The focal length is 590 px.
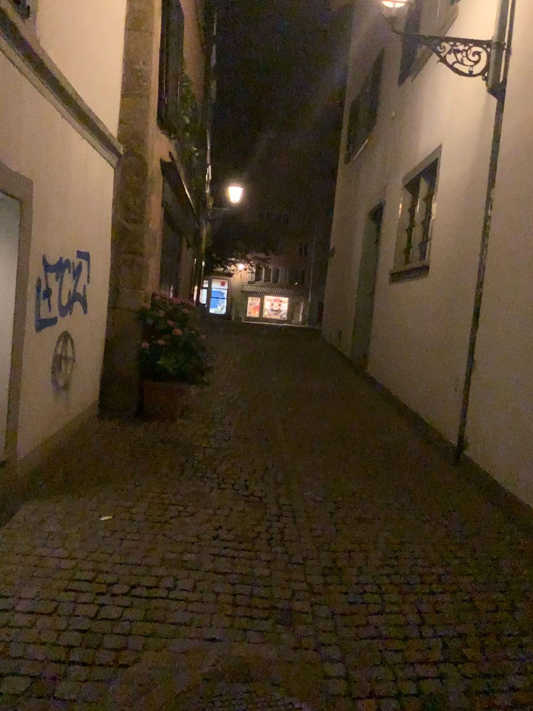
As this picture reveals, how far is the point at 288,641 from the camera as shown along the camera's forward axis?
8.79ft

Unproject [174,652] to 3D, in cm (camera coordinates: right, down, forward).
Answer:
(-39, 130, 251)

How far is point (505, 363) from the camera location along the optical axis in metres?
4.59

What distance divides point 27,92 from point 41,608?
112 inches

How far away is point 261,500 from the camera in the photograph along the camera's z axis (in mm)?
4309

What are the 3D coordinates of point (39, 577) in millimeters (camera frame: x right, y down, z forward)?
(-1125, 1142, 2934)

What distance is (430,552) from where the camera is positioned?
11.9 feet

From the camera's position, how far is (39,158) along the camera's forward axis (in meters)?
3.78

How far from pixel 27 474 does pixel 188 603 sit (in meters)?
1.80

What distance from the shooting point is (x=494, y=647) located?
271 centimetres

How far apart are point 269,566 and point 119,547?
854mm

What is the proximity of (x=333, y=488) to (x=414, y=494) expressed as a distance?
2.01 feet

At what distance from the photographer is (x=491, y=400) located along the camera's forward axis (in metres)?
4.78

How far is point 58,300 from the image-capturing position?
176 inches

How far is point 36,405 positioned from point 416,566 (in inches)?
108

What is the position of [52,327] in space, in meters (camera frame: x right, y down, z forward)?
(-1.58, -0.15, 4.40)

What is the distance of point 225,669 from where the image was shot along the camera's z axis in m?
2.45

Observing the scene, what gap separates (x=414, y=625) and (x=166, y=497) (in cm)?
194
